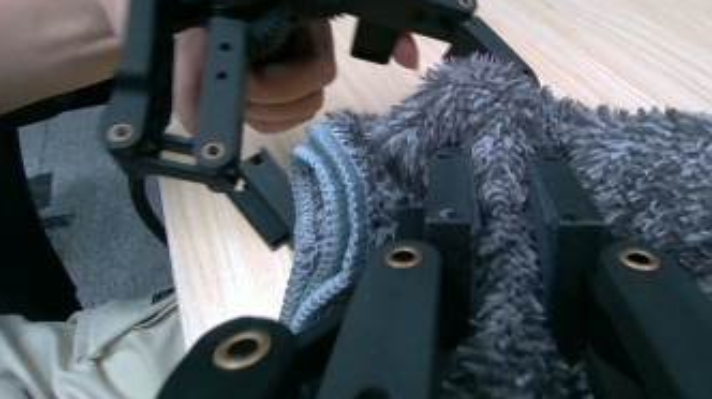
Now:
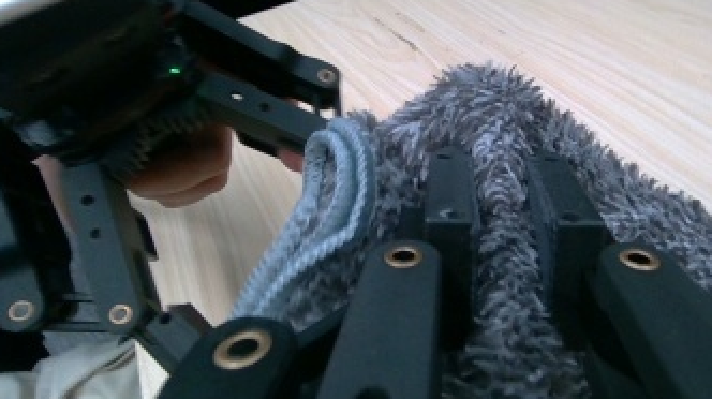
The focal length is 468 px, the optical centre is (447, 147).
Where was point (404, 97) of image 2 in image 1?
hidden
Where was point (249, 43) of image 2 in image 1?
moved
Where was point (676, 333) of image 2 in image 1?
on the gripper
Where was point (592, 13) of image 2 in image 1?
out of view
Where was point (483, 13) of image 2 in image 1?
out of view
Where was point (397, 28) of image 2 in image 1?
out of view
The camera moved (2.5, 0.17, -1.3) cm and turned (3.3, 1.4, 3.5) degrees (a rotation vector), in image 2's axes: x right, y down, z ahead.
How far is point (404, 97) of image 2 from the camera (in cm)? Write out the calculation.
In image 1: hidden, so can't triangulate
Depth by eye ≈ 38.3 cm
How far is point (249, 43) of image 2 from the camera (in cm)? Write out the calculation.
In image 1: it moved, so can't triangulate
Depth by eye ≈ 16.2 cm
